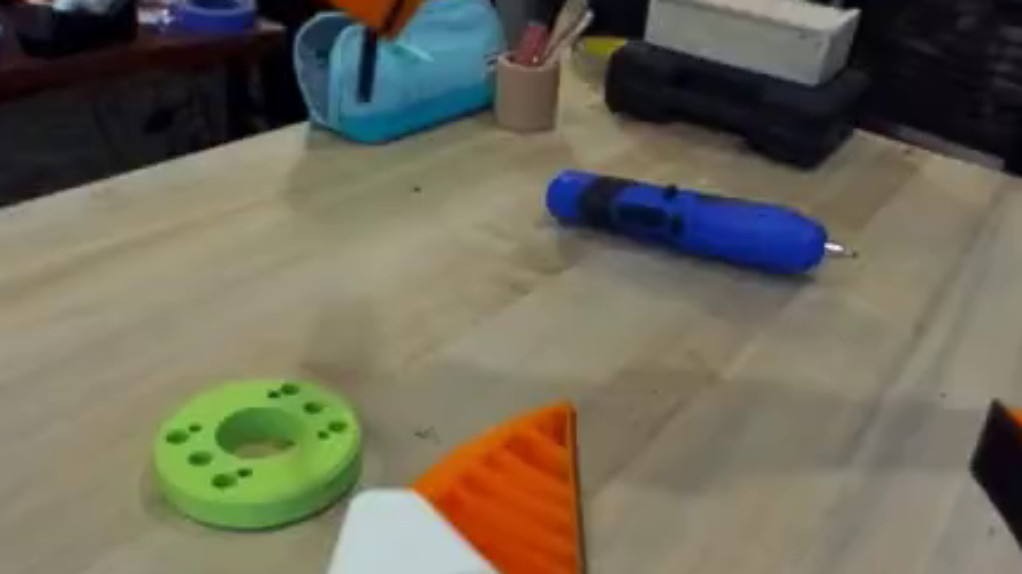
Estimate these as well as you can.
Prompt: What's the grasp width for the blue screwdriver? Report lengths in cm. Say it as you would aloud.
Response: five centimetres

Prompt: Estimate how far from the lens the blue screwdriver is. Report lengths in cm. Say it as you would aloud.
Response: sixty-one centimetres

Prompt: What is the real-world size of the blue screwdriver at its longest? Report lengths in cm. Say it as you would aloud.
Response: twenty-one centimetres

